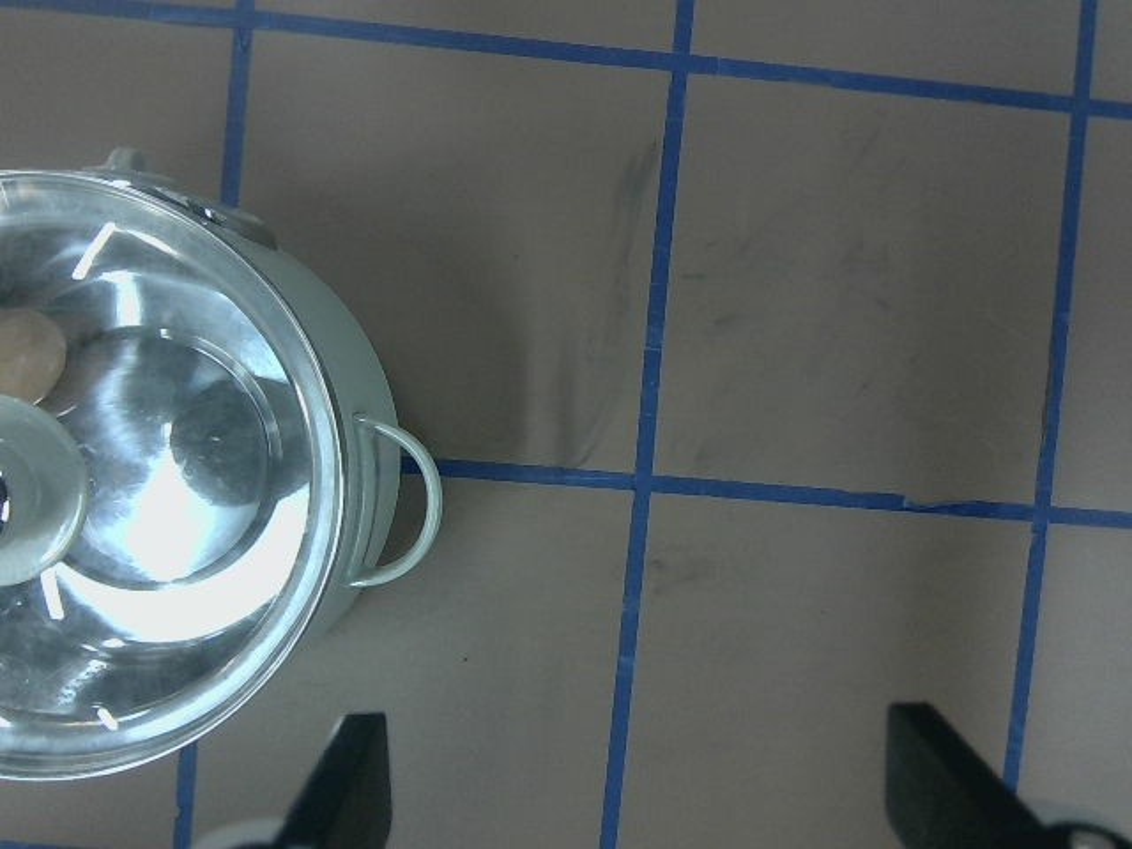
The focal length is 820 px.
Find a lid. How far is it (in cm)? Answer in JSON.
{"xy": [170, 464], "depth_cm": 41.1}
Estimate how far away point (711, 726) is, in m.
0.475
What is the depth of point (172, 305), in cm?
38.5
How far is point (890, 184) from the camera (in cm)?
46.9
